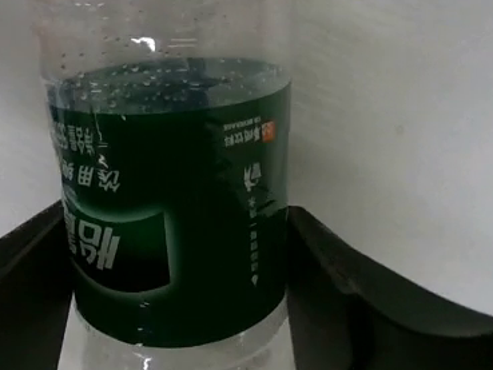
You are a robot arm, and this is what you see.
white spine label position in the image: not in frame
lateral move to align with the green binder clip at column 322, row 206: not found
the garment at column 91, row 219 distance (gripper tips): not in this picture
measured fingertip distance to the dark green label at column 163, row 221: 4.0 centimetres
